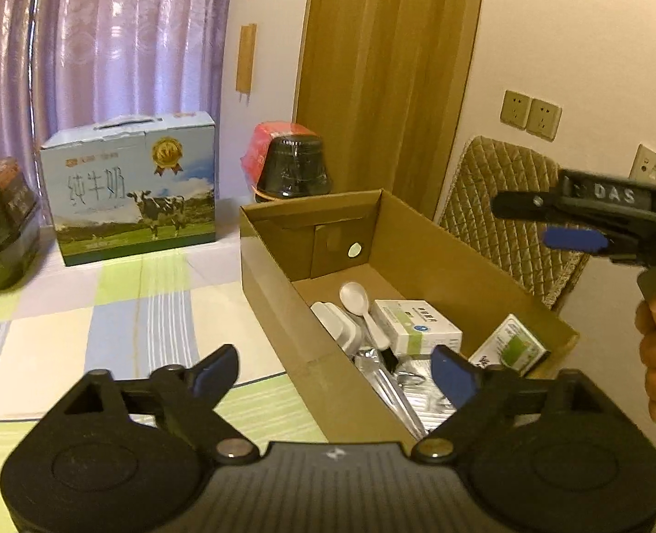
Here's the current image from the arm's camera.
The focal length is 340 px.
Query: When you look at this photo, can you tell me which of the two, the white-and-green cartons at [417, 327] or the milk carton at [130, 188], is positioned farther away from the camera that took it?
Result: I'd go with the milk carton.
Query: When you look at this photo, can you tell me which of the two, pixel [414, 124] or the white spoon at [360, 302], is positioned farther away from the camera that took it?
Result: I'd go with pixel [414, 124].
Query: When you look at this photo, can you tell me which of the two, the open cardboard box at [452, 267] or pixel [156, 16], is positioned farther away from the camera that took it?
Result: I'd go with pixel [156, 16].
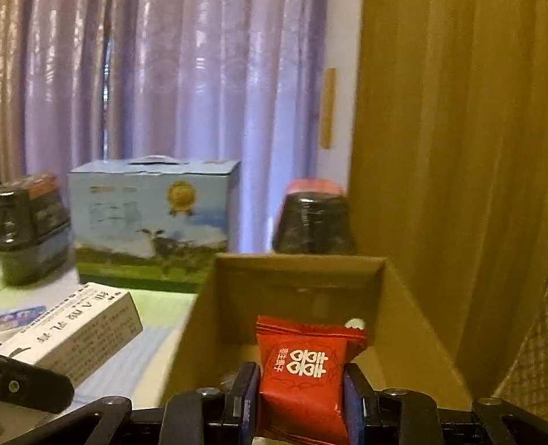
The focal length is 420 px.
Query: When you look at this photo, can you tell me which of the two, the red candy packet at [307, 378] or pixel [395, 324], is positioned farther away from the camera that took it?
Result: I'd go with pixel [395, 324].
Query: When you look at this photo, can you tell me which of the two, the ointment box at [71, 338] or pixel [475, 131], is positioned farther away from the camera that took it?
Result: I'd go with pixel [475, 131].
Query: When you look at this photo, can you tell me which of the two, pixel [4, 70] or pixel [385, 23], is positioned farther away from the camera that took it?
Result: I'd go with pixel [4, 70].
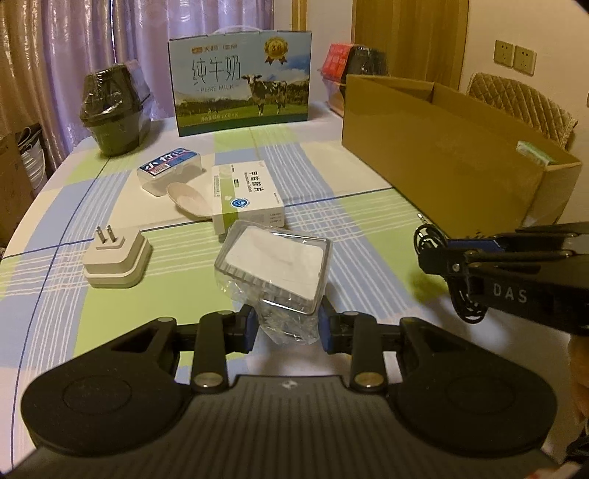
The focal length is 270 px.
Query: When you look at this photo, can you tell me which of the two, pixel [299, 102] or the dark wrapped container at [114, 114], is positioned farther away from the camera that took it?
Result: I'd go with pixel [299, 102].
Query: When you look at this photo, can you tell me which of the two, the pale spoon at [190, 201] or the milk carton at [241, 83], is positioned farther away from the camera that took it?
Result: I'd go with the milk carton.
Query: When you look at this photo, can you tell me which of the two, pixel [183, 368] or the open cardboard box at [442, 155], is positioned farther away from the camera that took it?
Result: I'd go with the open cardboard box at [442, 155].
